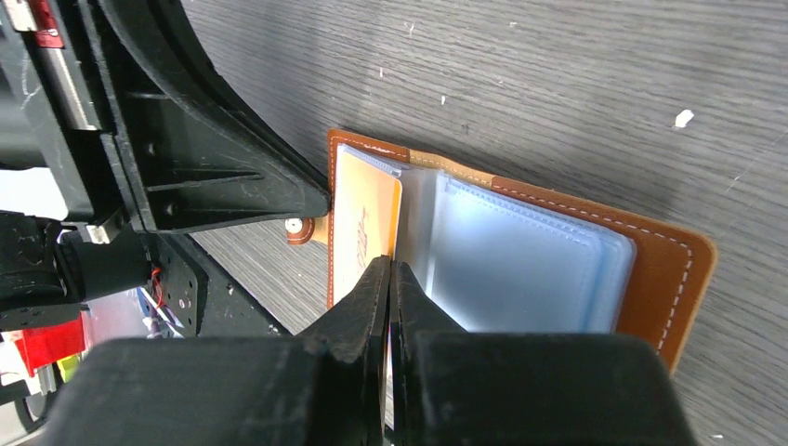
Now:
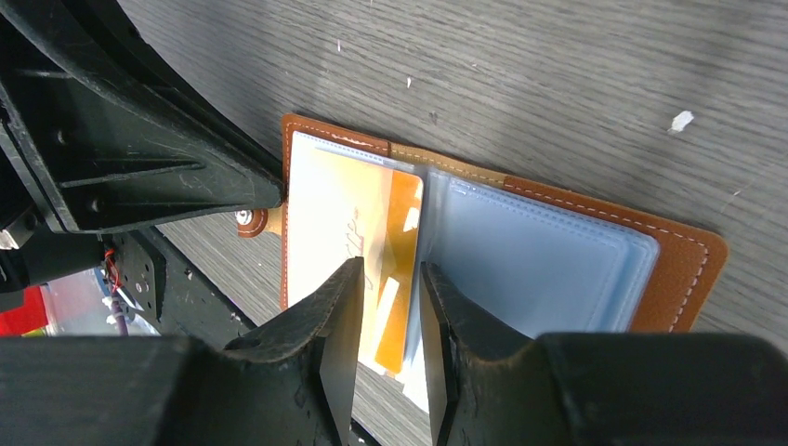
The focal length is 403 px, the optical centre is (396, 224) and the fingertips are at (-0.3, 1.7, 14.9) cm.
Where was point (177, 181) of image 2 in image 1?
[239, 190]
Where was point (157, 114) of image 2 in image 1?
[230, 130]
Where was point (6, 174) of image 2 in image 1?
[105, 178]
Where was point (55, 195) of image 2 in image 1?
[141, 198]
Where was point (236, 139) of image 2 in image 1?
[290, 156]
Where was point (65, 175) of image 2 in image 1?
[151, 180]
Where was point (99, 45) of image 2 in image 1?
[189, 74]
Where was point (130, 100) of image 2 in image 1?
[210, 118]
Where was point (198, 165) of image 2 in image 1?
[258, 176]
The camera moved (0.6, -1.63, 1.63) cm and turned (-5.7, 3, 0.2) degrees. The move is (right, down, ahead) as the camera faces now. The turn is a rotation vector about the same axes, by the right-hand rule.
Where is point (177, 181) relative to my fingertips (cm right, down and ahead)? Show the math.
Same point in image 1: (239, 190)
Lens distortion: small
Without the rotation = (239, 190) rotated by (5.7, -3, -0.2) degrees = (212, 149)
Shift in x = 212 - 177 = 35 px
Pixels from centre = 212 - 396 = -184 px
Depth = (focal length * move right - pixels from centre * move ahead) / shift = (403 * 0.6 - (-184) * 1.63) / 35 = (241.8 - (-299.92)) / 35 = 541.72 / 35 = 15.5 cm
Right of the camera = (x - centre x) * depth / focal length = (177 - 396) * 15.5 / 403 = -8.4 cm
Down from the camera = (y - centre y) * depth / focal length = (181 - 224) * 15.5 / 403 = -1.7 cm
Offset = (right, down, depth) - fingertips = (-8.4, -1.7, 15.5) - (-0.3, 1.7, 14.9) = (-8.1, -3.4, 0.6) cm
Between the fingers? no
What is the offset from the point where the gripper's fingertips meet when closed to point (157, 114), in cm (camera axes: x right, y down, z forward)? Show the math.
Same point in image 1: (230, 130)
Lens distortion: small
Without the rotation = (230, 130) rotated by (5.7, -3, -0.2) degrees = (199, 84)
Shift in x = 199 - 157 = 42 px
Pixels from centre = 199 - 396 = -197 px
Depth = (focal length * move right - pixels from centre * move ahead) / shift = (403 * 0.6 - (-197) * 1.63) / 42 = (241.8 - (-321.11)) / 42 = 562.91 / 42 = 13.4 cm
Right of the camera = (x - centre x) * depth / focal length = (157 - 396) * 13.4 / 403 = -7.9 cm
Down from the camera = (y - centre y) * depth / focal length = (114 - 224) * 13.4 / 403 = -3.7 cm
Offset = (right, down, depth) - fingertips = (-7.9, -3.7, 13.4) - (-0.3, 1.7, 14.9) = (-7.6, -5.4, -1.5) cm
Between the fingers? no
